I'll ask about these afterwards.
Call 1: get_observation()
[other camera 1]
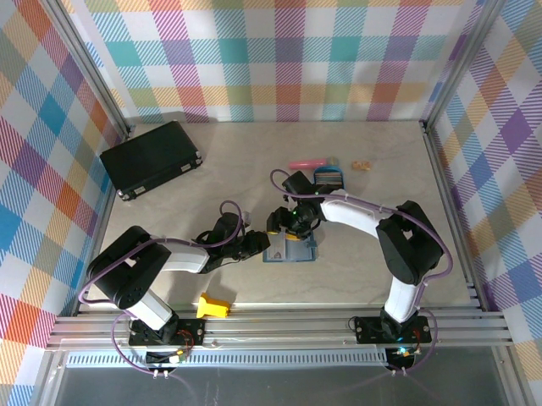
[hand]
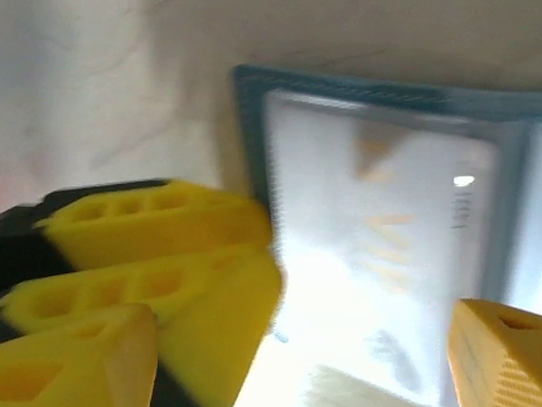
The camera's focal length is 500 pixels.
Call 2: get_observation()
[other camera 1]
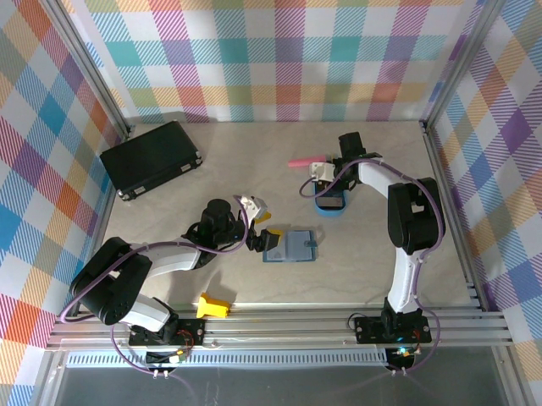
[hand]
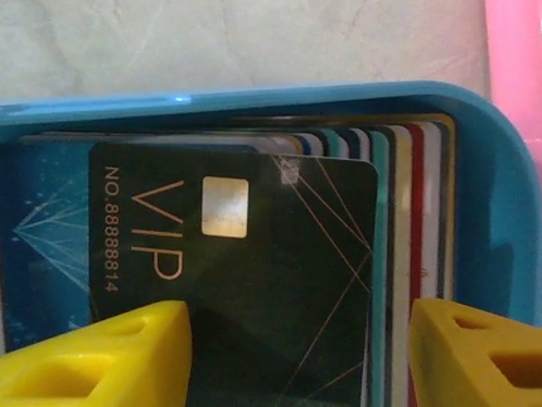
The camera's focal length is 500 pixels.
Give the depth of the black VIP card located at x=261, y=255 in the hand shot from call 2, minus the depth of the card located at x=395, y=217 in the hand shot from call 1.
-0.028 meters.
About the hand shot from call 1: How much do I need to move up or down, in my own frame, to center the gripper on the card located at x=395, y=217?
0.003 meters up.
